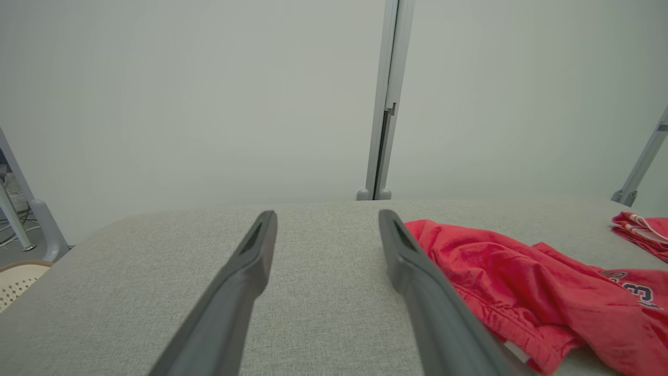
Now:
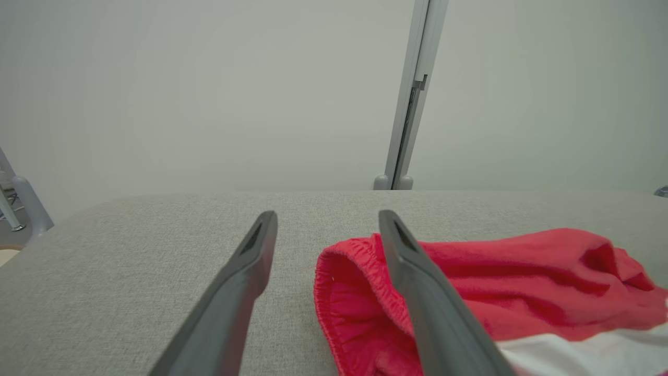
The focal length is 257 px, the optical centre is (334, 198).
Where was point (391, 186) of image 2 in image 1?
[372, 197]
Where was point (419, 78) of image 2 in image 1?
[389, 106]
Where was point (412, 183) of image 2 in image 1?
[390, 194]
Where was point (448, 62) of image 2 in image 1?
[413, 92]
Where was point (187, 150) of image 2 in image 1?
[190, 172]
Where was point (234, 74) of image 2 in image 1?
[231, 107]
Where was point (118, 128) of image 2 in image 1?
[129, 154]
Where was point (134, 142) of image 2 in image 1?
[143, 167]
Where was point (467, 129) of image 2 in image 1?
[434, 146]
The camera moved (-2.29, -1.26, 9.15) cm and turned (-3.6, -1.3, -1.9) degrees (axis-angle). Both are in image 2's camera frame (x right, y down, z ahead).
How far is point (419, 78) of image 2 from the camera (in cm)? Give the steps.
Same point in image 1: (389, 106)
Lens distortion: small
Corrected for the turn = (389, 106) rotated by (3.6, 1.3, 1.9) degrees = (400, 89)
Shift in x = 400 − 419 = -19 px
Pixels from centre = 400 − 334 = 66 px
Depth = (focal length × move right − pixels from centre × move ahead) ÷ shift = (257 × (-2.29) − 66 × 9.15) ÷ (-19) = (-588.53 − 603.9) ÷ (-19) = -1192.43 ÷ (-19) = 62.8 cm
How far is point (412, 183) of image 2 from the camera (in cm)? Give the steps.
Same point in image 1: (390, 194)
Lens distortion: small
Corrected for the turn = (390, 194) rotated by (3.6, 1.3, 1.9) degrees = (397, 180)
Shift in x = 397 − 412 = -15 px
Pixels from centre = 397 − 334 = 63 px
Depth = (focal length × move right − pixels from centre × move ahead) ÷ shift = (257 × (-2.29) − 63 × 9.15) ÷ (-15) = (-588.53 − 576.45) ÷ (-15) = -1164.98 ÷ (-15) = 77.7 cm
